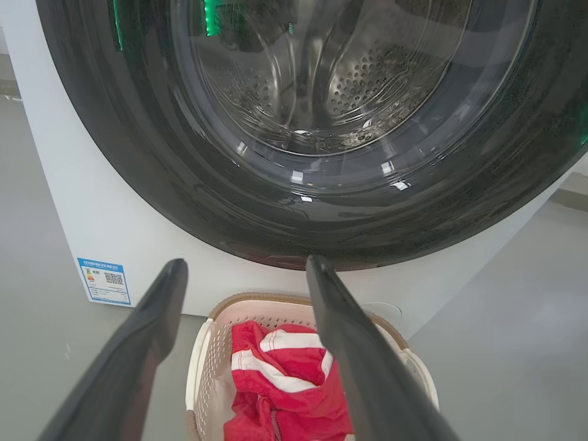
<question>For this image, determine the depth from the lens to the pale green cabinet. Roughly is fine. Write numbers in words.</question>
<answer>No pale green cabinet visible.</answer>
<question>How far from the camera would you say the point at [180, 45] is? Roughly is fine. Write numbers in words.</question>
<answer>Twenty-five centimetres.</answer>
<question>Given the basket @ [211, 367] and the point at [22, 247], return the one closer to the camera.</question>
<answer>The basket @ [211, 367].</answer>
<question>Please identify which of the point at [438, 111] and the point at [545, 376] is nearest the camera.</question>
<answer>The point at [438, 111].</answer>
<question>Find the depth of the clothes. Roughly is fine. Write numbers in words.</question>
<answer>Thirty-five centimetres.</answer>
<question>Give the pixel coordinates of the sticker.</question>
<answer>[105, 280]</answer>
